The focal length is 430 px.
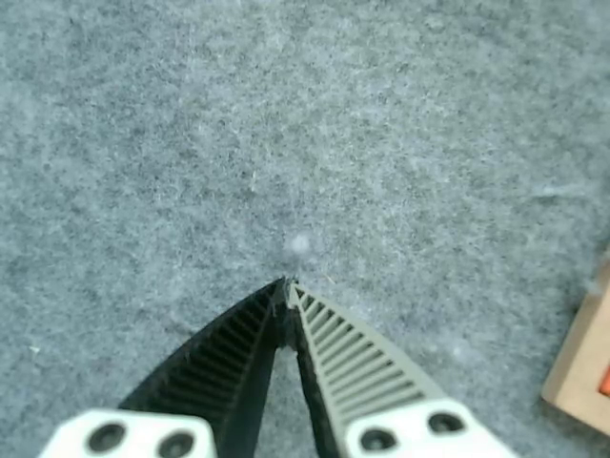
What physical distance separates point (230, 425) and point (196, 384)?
13 millimetres

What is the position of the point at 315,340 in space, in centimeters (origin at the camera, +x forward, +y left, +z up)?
(10.2, -0.3, -2.6)

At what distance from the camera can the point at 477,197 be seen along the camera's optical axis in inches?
5.33

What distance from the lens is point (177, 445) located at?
0.241 feet

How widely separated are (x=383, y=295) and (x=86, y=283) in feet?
0.305

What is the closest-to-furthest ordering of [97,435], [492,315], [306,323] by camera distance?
[97,435], [306,323], [492,315]

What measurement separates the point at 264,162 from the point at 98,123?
0.056 m

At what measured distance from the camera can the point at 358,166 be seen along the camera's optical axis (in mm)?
136

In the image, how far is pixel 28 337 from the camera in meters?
0.134

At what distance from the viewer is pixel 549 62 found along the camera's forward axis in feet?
0.453

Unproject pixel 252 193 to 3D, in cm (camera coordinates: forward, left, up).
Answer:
(13.6, 1.6, 1.2)

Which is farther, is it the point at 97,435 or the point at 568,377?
the point at 568,377

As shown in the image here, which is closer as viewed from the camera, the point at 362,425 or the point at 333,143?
the point at 362,425

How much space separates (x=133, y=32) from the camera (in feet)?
0.466

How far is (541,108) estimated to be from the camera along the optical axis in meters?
0.137

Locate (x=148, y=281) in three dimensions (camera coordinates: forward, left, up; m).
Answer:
(0.135, 0.049, -0.016)

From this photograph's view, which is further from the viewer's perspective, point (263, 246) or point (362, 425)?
point (263, 246)

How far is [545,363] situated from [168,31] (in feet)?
0.521

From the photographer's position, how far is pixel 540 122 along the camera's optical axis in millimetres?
137

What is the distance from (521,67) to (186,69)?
0.354ft

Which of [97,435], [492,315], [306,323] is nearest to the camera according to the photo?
[97,435]

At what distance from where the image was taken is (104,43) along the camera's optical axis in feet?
0.466

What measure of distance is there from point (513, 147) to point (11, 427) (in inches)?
7.02
